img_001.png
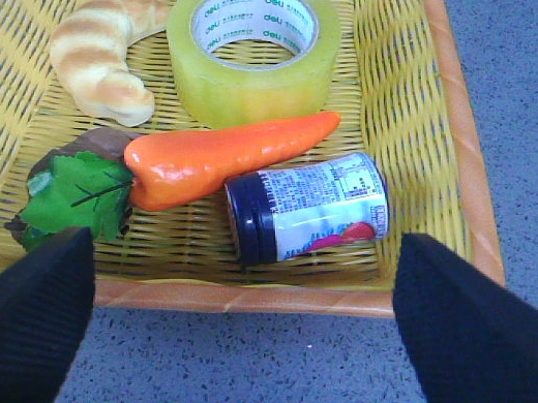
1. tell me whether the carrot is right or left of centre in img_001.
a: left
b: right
a
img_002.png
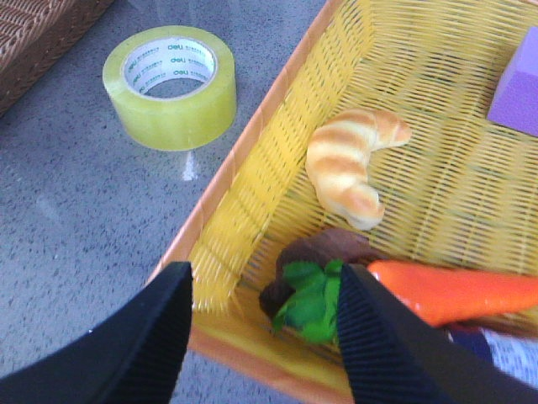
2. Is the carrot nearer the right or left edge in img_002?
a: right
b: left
a
